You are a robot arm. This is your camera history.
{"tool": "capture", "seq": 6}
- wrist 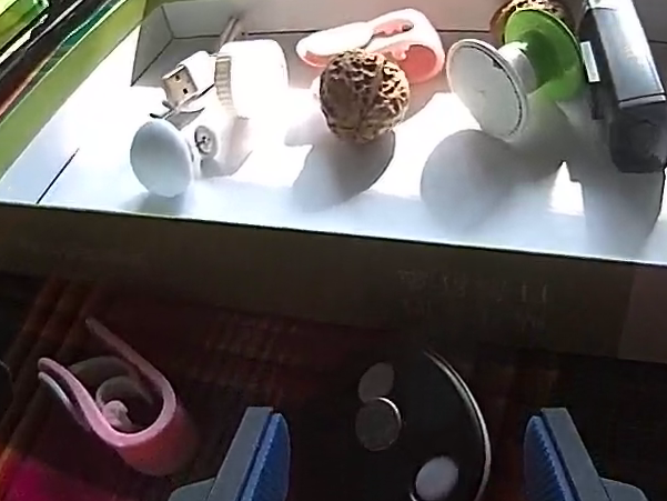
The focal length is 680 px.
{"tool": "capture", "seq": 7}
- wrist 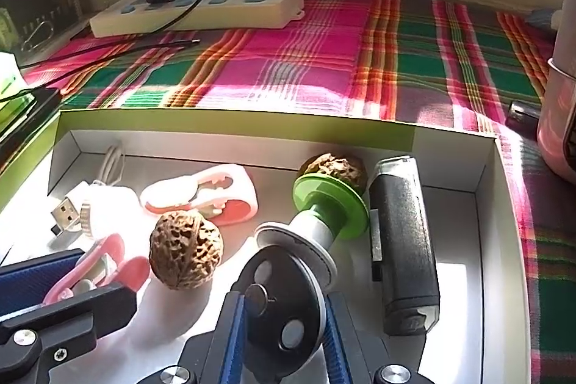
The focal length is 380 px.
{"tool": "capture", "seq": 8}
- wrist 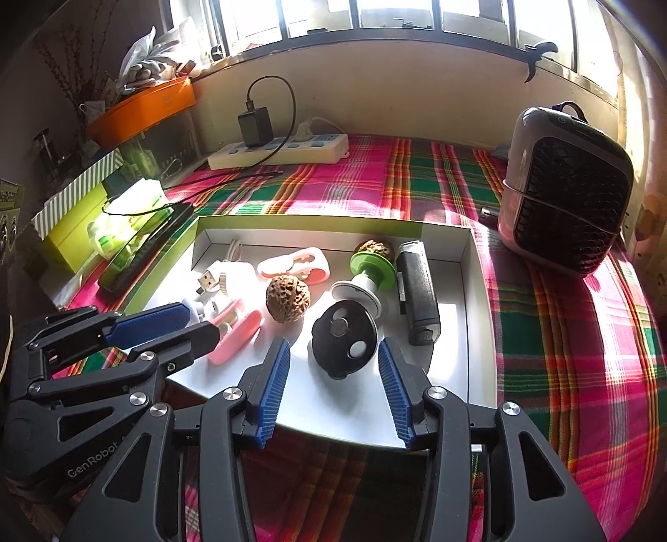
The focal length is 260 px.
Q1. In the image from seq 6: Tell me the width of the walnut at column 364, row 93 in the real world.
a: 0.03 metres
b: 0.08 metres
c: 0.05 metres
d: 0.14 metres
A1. a

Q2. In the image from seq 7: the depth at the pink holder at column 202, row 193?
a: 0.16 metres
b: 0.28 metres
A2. a

